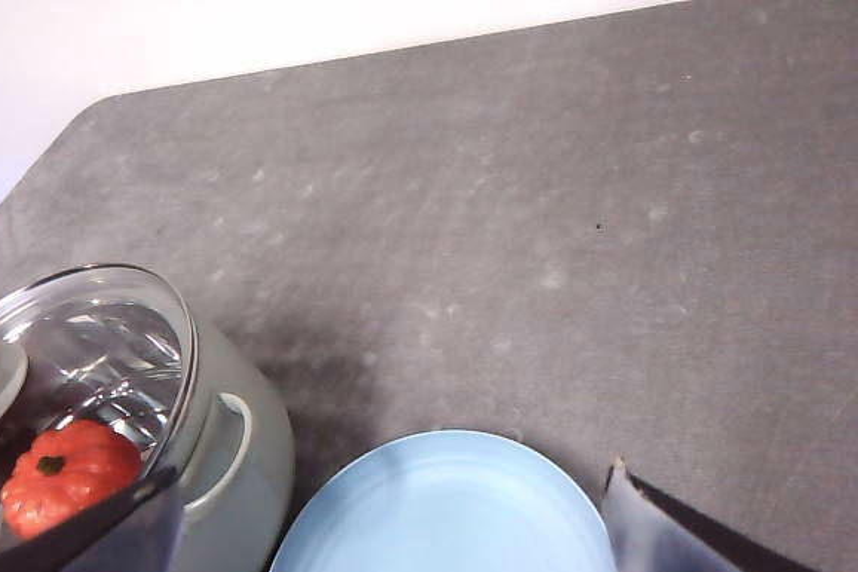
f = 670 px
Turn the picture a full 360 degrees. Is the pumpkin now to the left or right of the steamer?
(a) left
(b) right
a
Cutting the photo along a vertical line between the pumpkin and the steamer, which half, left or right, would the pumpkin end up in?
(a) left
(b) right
a
